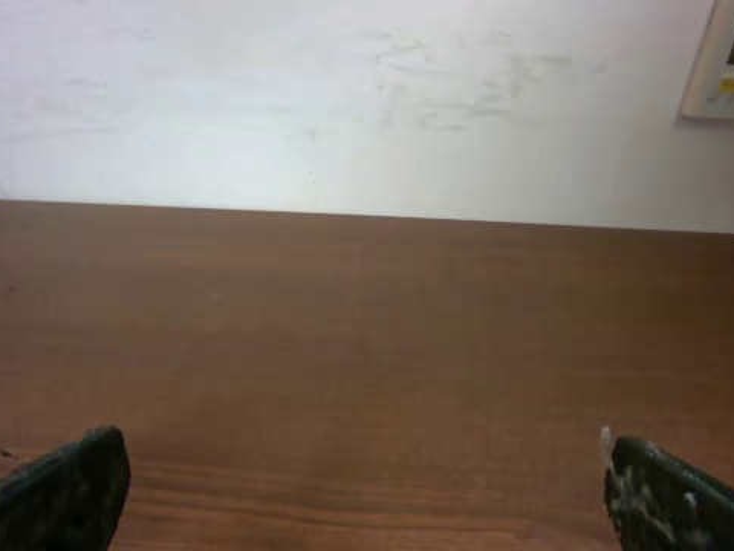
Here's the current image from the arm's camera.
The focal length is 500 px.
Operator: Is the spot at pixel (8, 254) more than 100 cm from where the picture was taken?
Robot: No
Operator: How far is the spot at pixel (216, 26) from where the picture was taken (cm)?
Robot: Roughly 52.8 cm
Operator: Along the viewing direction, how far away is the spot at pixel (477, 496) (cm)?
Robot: Roughly 28.1 cm
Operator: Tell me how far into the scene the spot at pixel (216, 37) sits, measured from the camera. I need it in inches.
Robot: Roughly 21.0 in
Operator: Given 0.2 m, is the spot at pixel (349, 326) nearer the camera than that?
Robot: No
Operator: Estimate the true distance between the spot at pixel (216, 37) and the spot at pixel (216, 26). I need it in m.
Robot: Roughly 0.011 m
